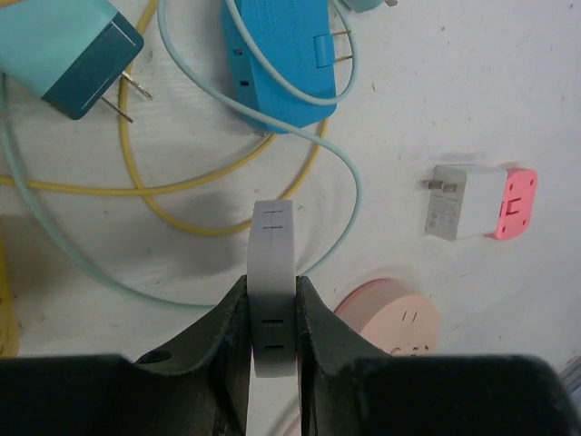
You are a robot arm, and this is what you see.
sensor-to-blue adapter @ (282, 64) distance (cm): 15.9
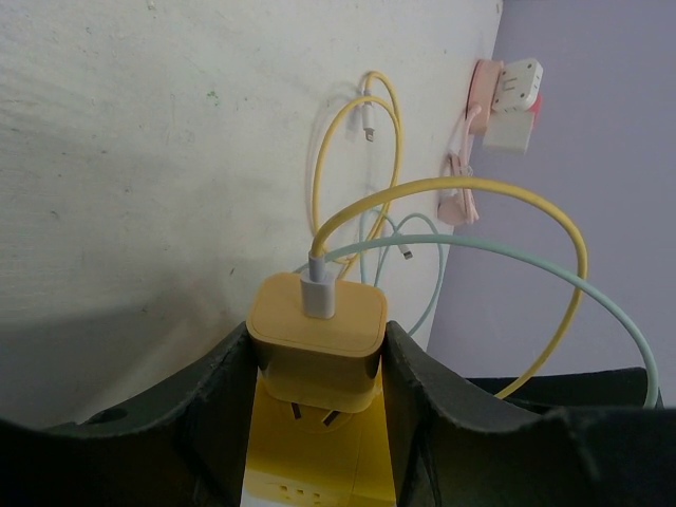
sensor-to-table @ (127, 158) distance (cm): 11.9
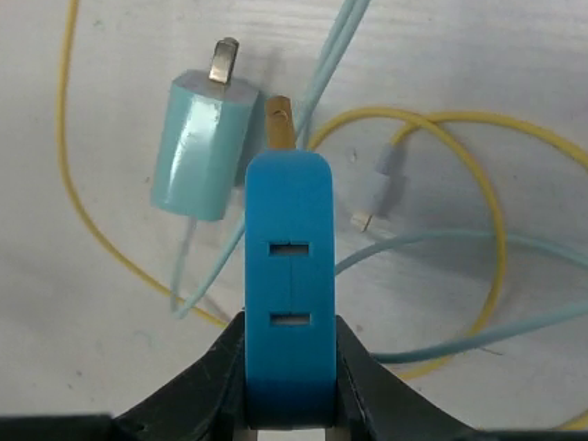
sensor-to-point at (523, 420) distance (cm): 18.2
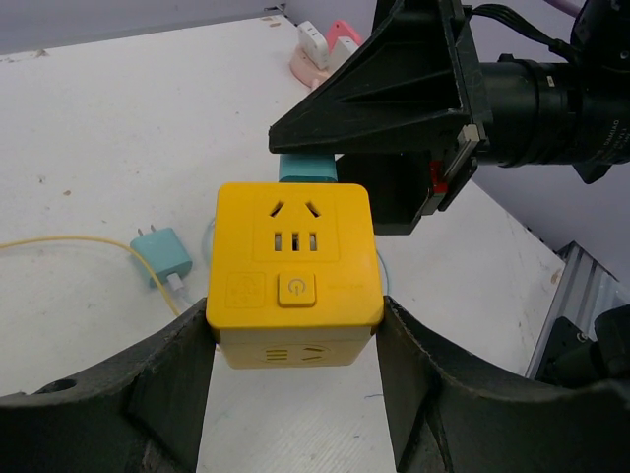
sensor-to-point at (437, 271) distance (cm): 51.5
